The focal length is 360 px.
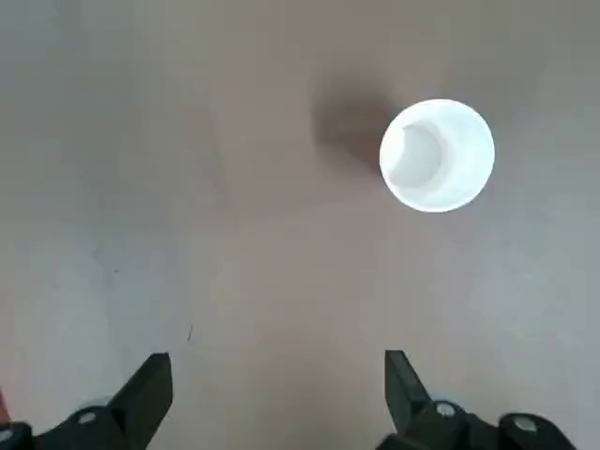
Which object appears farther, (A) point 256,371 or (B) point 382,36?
(A) point 256,371

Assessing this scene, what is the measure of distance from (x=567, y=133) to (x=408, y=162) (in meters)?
0.140

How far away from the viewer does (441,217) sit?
1.106 ft

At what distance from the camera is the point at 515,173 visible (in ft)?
1.067

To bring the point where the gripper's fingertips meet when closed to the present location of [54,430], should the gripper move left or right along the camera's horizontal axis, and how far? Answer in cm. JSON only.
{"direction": "left", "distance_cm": 5.6}

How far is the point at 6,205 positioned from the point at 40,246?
0.052 metres

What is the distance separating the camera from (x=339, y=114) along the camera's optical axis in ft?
1.074

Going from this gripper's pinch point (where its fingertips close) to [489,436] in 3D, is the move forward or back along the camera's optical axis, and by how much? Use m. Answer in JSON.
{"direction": "back", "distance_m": 0.063}

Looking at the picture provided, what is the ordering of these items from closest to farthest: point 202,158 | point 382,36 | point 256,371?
point 382,36, point 202,158, point 256,371

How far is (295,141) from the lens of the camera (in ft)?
1.097

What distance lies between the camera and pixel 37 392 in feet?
1.319

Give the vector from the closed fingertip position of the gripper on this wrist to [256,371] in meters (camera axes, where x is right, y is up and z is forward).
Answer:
(-0.038, -0.097, 0.222)

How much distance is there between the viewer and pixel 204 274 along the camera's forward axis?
0.363 metres

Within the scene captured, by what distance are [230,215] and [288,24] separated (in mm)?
179

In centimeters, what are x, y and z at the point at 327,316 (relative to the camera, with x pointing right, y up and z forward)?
(2.6, -8.9, 36.2)

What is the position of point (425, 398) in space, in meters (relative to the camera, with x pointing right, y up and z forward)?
(0.036, -0.050, 0.105)

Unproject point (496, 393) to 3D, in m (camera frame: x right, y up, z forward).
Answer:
(0.197, -0.168, 0.363)

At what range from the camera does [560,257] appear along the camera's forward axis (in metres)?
0.335

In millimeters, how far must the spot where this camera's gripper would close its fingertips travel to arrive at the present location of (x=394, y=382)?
52

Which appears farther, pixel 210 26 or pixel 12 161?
pixel 12 161

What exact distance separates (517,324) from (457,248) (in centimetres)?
9.8

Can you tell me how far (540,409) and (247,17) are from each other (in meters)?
0.470

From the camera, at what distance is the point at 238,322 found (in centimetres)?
37.0

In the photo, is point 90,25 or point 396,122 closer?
point 396,122

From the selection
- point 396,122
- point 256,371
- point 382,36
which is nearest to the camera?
point 396,122

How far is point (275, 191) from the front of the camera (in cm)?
34.4

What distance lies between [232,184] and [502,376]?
327mm
